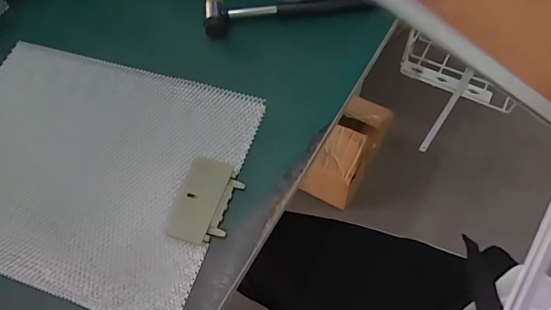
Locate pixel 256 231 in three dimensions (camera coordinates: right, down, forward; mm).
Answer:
(-18, 73, 394)

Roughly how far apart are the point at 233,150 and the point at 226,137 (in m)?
0.018

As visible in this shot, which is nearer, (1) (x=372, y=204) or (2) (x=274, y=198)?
(2) (x=274, y=198)

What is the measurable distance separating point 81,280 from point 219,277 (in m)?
0.123

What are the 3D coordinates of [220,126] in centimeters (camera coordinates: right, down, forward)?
(-6.0, -3.0, 44.6)

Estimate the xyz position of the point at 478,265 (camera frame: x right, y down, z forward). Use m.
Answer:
(0.232, 0.126, 0.471)

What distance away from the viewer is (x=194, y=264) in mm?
378

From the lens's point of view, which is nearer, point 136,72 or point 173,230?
point 173,230

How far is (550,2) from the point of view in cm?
29.5

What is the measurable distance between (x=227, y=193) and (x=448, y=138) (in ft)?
2.813

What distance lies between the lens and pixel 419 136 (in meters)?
1.133

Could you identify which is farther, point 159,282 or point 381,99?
point 381,99

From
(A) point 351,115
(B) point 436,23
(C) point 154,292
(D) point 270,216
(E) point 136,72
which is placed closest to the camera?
(B) point 436,23

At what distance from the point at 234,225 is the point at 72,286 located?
0.500ft

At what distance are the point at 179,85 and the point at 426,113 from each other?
79.9 cm

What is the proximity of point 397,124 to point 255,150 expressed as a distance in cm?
77.9

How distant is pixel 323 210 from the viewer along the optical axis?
1.151 m

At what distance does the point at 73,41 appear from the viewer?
0.636 m

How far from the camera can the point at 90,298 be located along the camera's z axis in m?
0.361

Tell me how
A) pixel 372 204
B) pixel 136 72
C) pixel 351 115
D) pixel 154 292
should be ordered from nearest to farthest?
pixel 154 292
pixel 136 72
pixel 351 115
pixel 372 204

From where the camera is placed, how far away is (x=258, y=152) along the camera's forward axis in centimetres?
43.5

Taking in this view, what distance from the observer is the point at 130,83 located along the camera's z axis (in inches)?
18.90

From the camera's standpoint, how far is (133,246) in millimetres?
388
